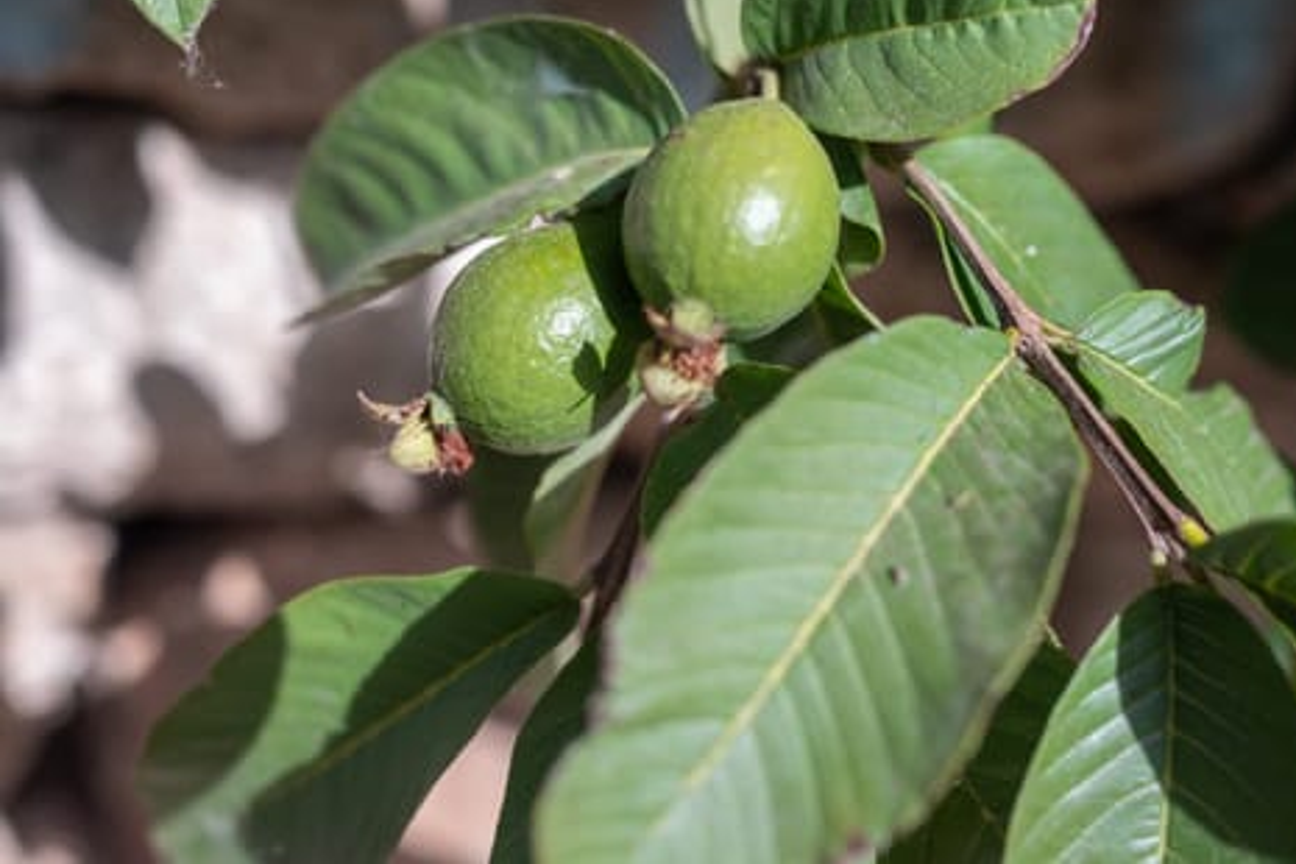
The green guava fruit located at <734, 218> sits 40.9 cm from the camera.
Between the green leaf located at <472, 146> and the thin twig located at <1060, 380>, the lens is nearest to the thin twig.
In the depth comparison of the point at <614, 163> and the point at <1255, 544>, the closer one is the point at <1255, 544>.
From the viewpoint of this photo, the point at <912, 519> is 38.3 cm away.
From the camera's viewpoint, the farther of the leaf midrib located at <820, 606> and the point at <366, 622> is the point at <366, 622>.
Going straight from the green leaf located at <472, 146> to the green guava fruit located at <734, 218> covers 10.8 cm.
